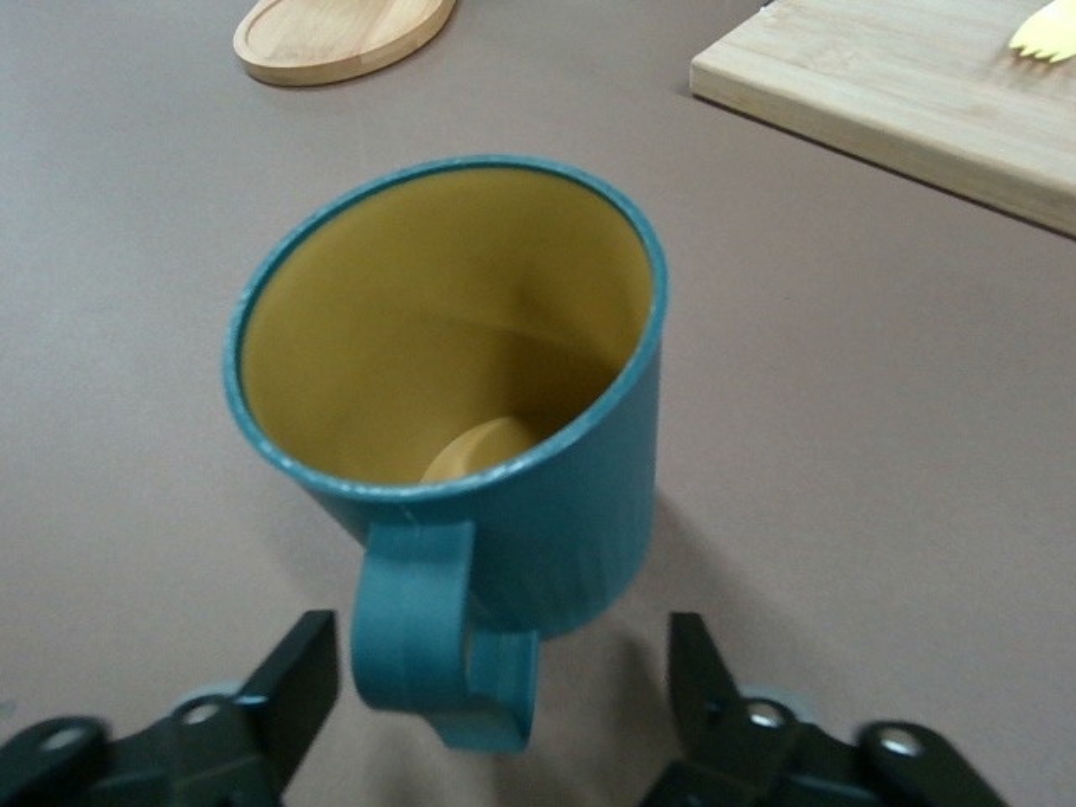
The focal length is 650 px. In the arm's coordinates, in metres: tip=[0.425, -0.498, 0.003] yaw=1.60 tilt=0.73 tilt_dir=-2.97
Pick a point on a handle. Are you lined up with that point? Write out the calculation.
Handle: at (431, 663)
Going straight down, the gripper lands at: (502, 657)
Offset right in the picture ≈ 0.004 m
Offset up in the picture ≈ -0.020 m
Picture right, in the arm's axes = (cos(yaw), sin(yaw)) = (cos(1.60), sin(1.60)) = (-0.029, 1.000)
Picture up, in the arm's axes = (-sin(yaw), cos(yaw)) = (-1.000, -0.029)
Move = offset right × picture right + offset up × picture up = 0.004 × (-0.029, 1.000) + (-0.020) × (-1.000, -0.029) = (0.020, 0.005) m
Target = tip + move = (0.425, -0.498) + (0.020, 0.005) = (0.445, -0.493) m
Length of the move = √(0.020² + 0.005²) = 0.021 m
Lined up (within 0.02 m)? 0.021 ≥ 0.02, so no
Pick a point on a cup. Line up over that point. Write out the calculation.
Cup: at (443, 348)
Going straight down, the gripper lands at: (502, 657)
Offset right in the picture ≈ -0.011 m
Offset up in the picture ≈ 0.074 m
Picture right, in the arm's axes = (cos(yaw), sin(yaw)) = (cos(1.60), sin(1.60)) = (-0.029, 1.000)
Picture up, in the arm's axes = (-sin(yaw), cos(yaw)) = (-1.000, -0.029)
Move = offset right × picture right + offset up × picture up = -0.011 × (-0.029, 1.000) + 0.074 × (-1.000, -0.029) = (-0.074, -0.013) m
Target = tip + move = (0.425, -0.498) + (-0.074, -0.013) = (0.351, -0.511) m
Length of the move = √((-0.074)² + (-0.013)²) = 0.075 m
Lined up before moving (within 0.02 m)? 0.075 ≥ 0.02, so no
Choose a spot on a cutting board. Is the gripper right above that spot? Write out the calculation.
Cutting board: at (910, 84)
Going straight down, the gripper lands at: (502, 657)
Offset right in the picture ≈ 0.170 m
Offset up in the picture ≈ 0.220 m
Picture right, in the arm's axes = (cos(yaw), sin(yaw)) = (cos(1.60), sin(1.60)) = (-0.029, 1.000)
Picture up, in the arm's axes = (-sin(yaw), cos(yaw)) = (-1.000, -0.029)
Move = offset right × picture right + offset up × picture up = 0.170 × (-0.029, 1.000) + 0.220 × (-1.000, -0.029) = (-0.225, 0.164) m
Target = tip + move = (0.425, -0.498) + (-0.225, 0.164) = (0.200, -0.334) m
Length of the move = √((-0.225)² + 0.164²) = 0.278 m
Lined up (within 0.02 m)? 0.278 ≥ 0.02, so no
